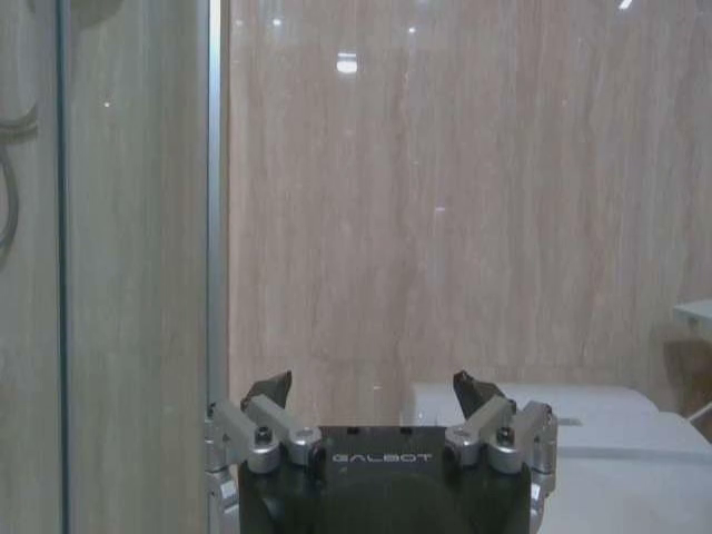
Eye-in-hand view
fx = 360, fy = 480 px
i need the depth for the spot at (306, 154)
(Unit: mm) 721
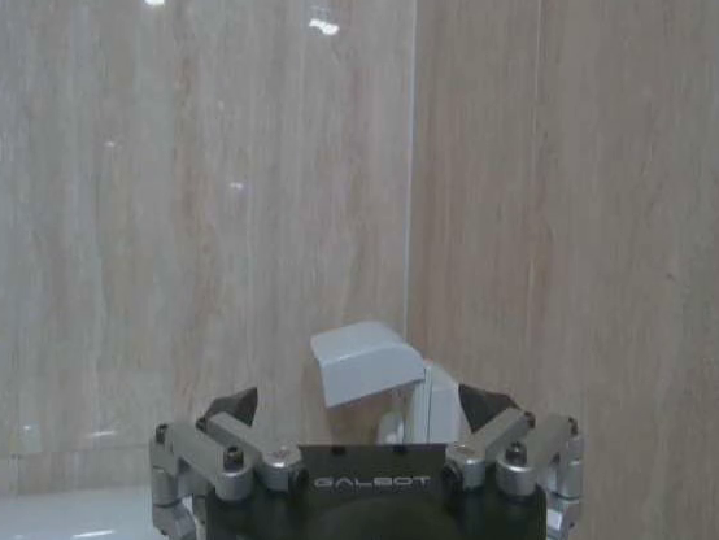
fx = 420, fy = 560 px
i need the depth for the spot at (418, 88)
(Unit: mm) 522
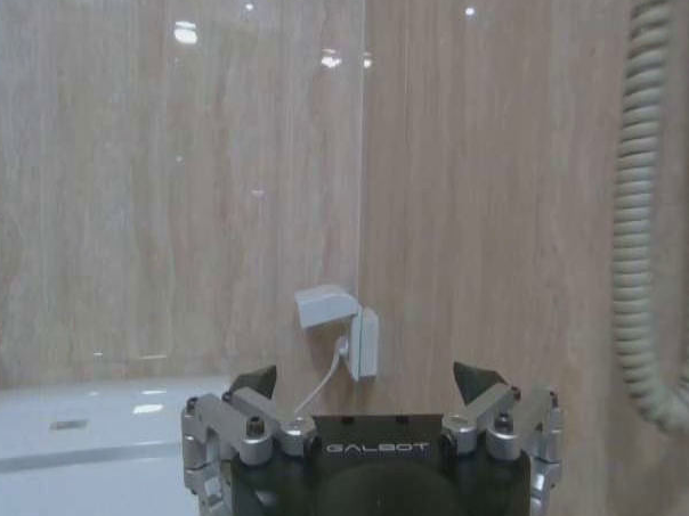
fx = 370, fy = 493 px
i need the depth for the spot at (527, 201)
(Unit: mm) 337
